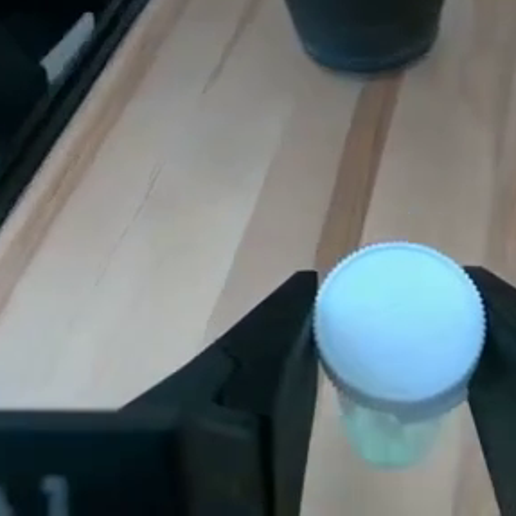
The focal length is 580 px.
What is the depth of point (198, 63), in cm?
27.6
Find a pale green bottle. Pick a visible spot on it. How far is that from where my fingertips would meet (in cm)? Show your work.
Where the fingertips would meet: pixel (385, 296), depth ≈ 10.9 cm
Pale green bottle: pixel (398, 326), depth ≈ 8.7 cm
Ahead = object depth − fingertip depth = 8.7 − 10.9 = -2.2 cm
Right of the fingertips ≈ 0.0 cm
Down from the fingertips ≈ 0.1 cm
Straight-line distance = √(ahead² + right² + down²) = √((-2.2)² + 0.0² + 0.1²) = 2.2 cm
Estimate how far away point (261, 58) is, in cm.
27.3
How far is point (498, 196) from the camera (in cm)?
21.5
